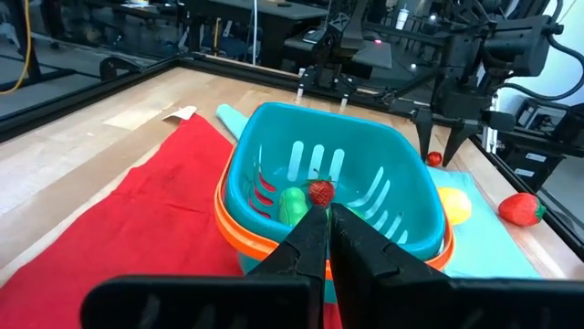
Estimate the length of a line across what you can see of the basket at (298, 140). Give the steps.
True span ≈ 15.5 cm
Opposite edges: (231, 166), (436, 192)
Apparent span = √((436 − 231)² + (192 − 166)²) = 207 px
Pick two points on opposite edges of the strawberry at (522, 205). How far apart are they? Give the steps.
True span ≈ 4.3 cm
Opposite edges: (514, 223), (529, 194)
Apparent span = √((529 − 514)² + (223 − 194)²) = 33 px
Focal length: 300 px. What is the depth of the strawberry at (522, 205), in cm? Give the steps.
Distance = focal length × true span ÷ apparent span = 300 × 4.3 ÷ 33 = 39.1 cm
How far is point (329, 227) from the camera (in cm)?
8.9
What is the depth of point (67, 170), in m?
0.310
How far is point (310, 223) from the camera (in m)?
0.085
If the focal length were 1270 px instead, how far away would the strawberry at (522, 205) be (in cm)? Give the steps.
Distance = focal length × true span ÷ apparent span = 1270 × 4.3 ÷ 33 = 165.5 cm
